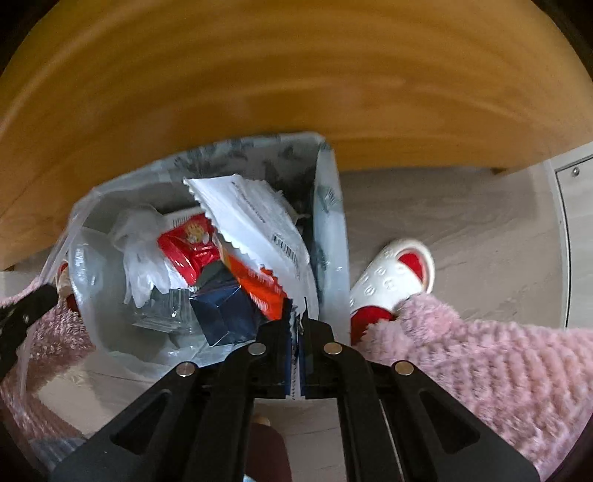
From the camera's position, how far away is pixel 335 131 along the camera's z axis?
18.3 centimetres

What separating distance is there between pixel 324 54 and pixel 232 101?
0.064 m

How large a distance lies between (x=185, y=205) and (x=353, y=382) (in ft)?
0.869

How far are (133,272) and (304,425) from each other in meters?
0.396

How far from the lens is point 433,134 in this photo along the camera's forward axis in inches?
7.74

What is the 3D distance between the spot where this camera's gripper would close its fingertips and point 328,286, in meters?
0.054

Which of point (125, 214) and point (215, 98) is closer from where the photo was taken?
point (215, 98)

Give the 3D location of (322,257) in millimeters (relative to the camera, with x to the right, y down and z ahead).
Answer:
(22, 9, 178)

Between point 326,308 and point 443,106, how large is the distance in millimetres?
205

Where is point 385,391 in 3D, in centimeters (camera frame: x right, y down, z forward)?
(3.2, 5.2, 6.5)

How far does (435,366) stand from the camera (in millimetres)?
154

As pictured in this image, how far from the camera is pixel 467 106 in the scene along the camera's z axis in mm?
134

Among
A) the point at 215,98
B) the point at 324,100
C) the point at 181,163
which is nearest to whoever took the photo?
the point at 215,98

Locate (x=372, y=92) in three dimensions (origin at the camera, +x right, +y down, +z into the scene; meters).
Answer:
(0.055, -0.109, 0.128)

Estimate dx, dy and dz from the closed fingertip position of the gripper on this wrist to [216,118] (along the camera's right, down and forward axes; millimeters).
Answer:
(-56, -125, 4)

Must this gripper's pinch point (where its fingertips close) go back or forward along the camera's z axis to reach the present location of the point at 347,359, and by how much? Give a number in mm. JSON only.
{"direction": "back", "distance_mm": 57}

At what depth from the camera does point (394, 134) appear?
19.9 centimetres

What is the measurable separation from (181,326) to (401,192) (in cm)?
40.3

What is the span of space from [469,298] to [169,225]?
21.76 inches

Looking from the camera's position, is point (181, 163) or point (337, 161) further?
point (337, 161)

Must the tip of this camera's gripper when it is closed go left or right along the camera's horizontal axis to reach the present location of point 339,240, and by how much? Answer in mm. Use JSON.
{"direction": "right", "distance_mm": 33}

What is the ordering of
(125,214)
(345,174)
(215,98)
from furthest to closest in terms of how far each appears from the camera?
(345,174) > (125,214) > (215,98)

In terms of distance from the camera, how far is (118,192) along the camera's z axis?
167 millimetres

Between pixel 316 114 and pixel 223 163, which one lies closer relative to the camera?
pixel 316 114

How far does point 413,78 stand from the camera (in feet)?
0.360

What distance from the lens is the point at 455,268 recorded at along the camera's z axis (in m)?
0.374

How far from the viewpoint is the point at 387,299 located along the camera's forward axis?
29.5 cm
